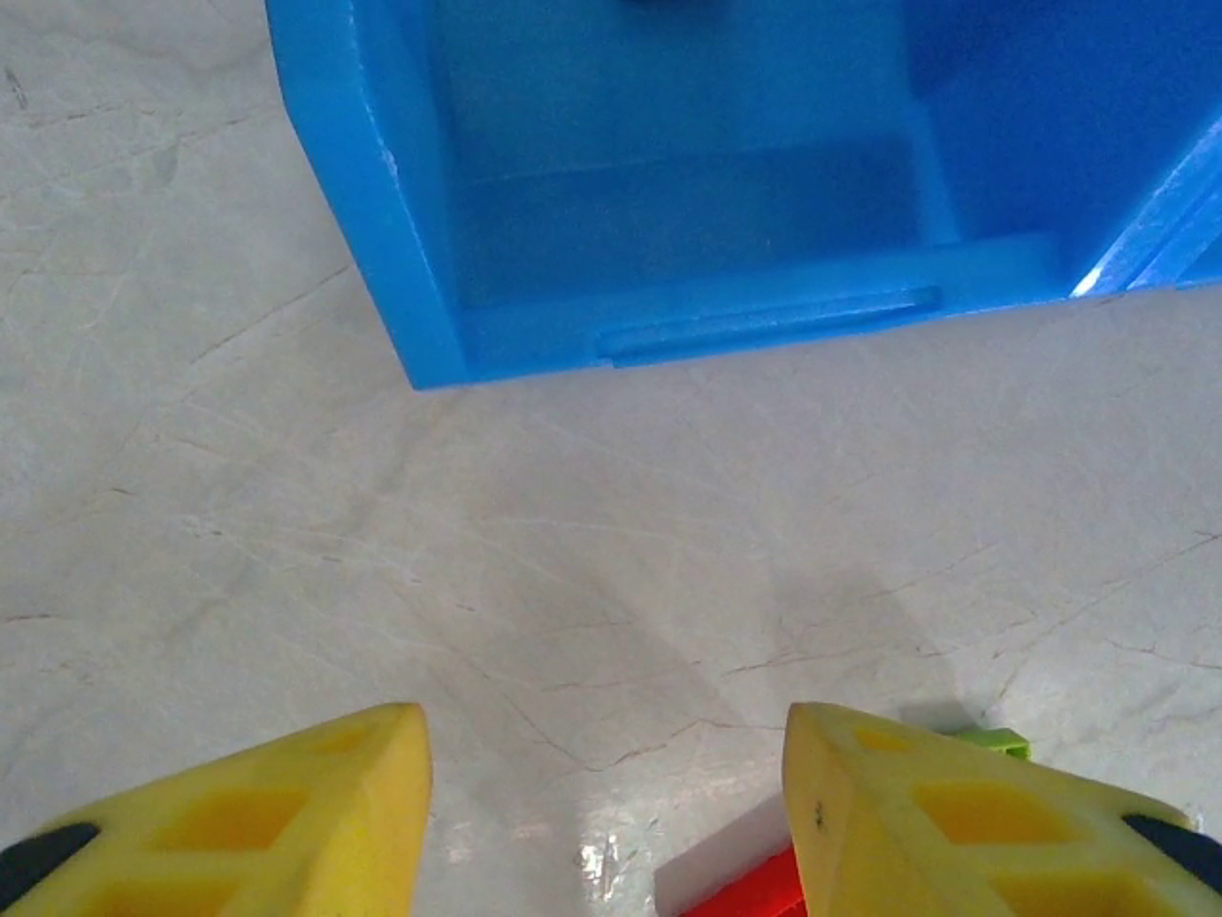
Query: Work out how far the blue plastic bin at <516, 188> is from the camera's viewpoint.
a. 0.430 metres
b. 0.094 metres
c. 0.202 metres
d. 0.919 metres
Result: c. 0.202 metres
